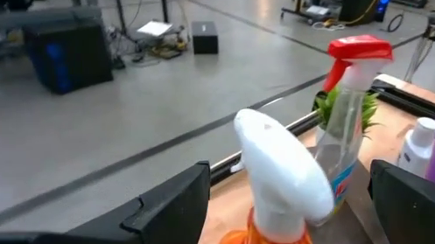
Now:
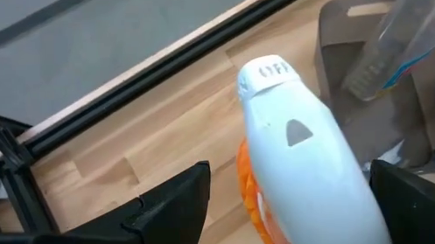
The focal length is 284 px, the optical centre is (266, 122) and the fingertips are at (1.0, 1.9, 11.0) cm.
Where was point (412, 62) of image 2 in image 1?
[342, 177]
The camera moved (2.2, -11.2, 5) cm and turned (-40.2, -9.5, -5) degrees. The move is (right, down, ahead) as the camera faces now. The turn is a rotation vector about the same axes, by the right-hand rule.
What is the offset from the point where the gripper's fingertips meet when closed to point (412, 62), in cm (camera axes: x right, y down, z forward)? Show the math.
Match in image 1: (342, 177)
Lens distortion: small
Corrected for the turn = (342, 177) rotated by (40.2, 9.5, 5) degrees = (414, -30)
Parallax in y = -30 - 62 = -92 px
Pixels from centre = -30 - 122 = -152 px
Depth = (focal length × move down - pixels from centre × move ahead) / parallax = (284 × (-11.2) - (-152) × 5) / (-92) = (-3180.8 - (-760)) / (-92) = -2420.8 / (-92) = 26.3 cm
Right of the camera = (x - centre x) × depth / focal length = (412 - 266) × 26.3 / 284 = 13.5 cm
Down from the camera = (y - centre y) × depth / focal length = (62 - 122) × 26.3 / 284 = -5.6 cm
Offset = (right, down, depth) - fingertips = (13.5, -5.6, 26.3) - (1.0, 1.9, 11.0) = (12.5, -7.5, 15.3) cm
Would closing now pinch that exact spot? no
